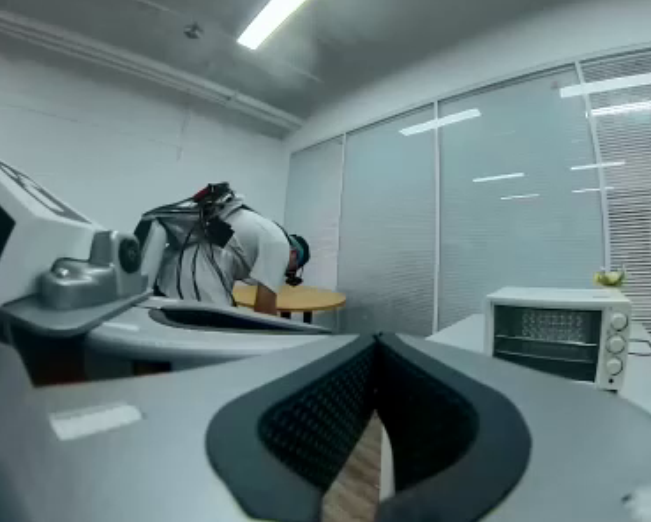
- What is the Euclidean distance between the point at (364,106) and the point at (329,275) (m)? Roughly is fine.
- About 1.81m
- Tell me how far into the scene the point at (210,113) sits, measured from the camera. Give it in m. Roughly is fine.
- About 3.05m
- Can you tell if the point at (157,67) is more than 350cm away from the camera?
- No
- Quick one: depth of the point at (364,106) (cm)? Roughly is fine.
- About 243cm
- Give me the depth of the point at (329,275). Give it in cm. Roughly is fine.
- About 281cm
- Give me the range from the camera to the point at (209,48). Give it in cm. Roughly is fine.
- About 245cm
